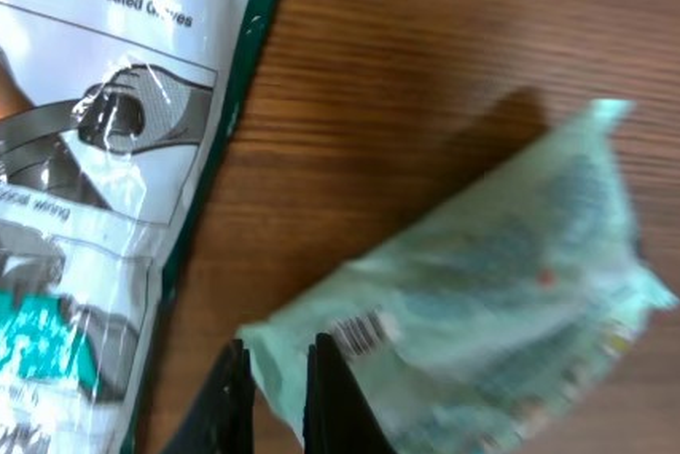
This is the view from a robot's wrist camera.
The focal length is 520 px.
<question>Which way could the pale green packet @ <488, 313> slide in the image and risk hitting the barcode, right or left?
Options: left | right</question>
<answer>left</answer>
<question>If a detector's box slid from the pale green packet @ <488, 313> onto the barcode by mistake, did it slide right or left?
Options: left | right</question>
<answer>left</answer>
